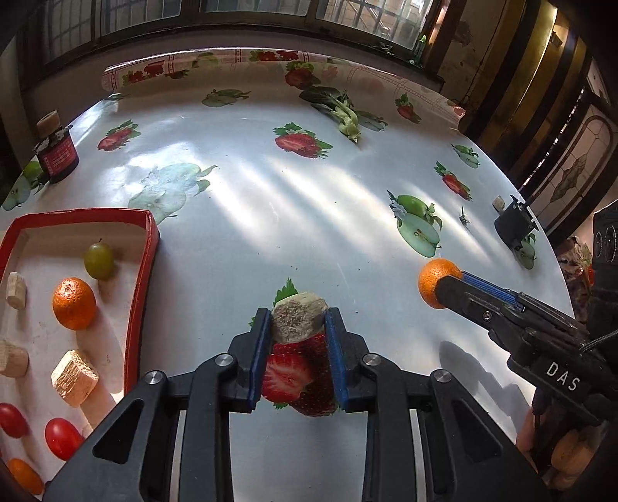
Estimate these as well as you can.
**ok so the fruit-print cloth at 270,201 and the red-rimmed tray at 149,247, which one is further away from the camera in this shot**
The fruit-print cloth.

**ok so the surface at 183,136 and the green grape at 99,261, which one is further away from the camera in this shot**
The surface at 183,136.

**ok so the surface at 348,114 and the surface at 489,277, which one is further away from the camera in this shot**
The surface at 348,114.

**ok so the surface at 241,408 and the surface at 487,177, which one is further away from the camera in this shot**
The surface at 487,177.

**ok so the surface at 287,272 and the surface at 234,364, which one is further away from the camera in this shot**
The surface at 287,272.

